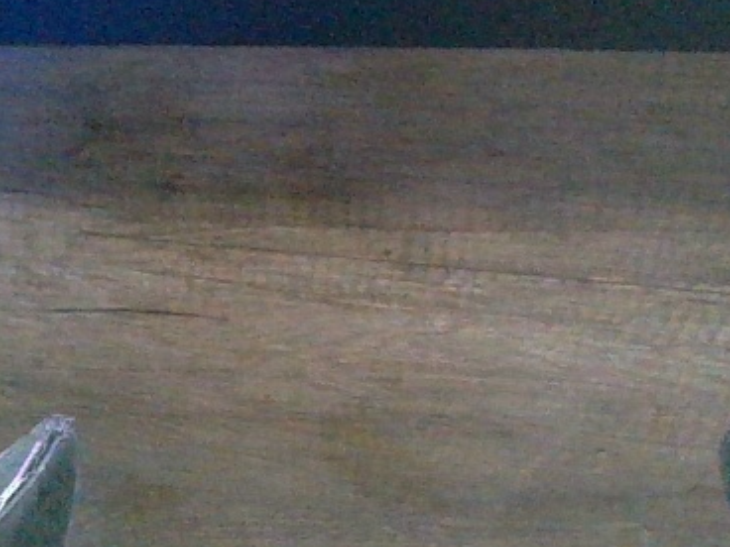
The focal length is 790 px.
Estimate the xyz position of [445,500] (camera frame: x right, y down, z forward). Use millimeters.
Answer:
(34, 97, 339)

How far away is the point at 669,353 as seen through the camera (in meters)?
0.29

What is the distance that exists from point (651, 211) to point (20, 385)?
249mm

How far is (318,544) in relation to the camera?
0.36m

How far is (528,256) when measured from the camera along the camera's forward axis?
0.27 m

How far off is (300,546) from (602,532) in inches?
5.24

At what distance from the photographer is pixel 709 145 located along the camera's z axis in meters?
0.25

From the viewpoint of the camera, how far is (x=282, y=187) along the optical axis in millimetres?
264

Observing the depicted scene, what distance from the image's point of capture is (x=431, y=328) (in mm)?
291

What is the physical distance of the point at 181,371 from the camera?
1.010 feet

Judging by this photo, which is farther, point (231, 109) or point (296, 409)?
point (296, 409)

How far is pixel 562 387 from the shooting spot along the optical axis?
0.30 m

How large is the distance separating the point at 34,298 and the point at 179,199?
0.07 metres

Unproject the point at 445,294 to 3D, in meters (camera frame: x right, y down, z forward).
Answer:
(0.028, 0.007, 0.283)

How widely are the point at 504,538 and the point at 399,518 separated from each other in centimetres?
4.7

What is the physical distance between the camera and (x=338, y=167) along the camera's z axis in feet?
0.85

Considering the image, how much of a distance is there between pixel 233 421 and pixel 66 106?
0.14 metres

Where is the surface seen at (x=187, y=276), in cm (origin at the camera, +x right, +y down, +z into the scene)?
(-6.4, 0.1, 28.4)

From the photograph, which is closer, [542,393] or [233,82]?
[233,82]

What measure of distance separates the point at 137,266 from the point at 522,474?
0.18 metres
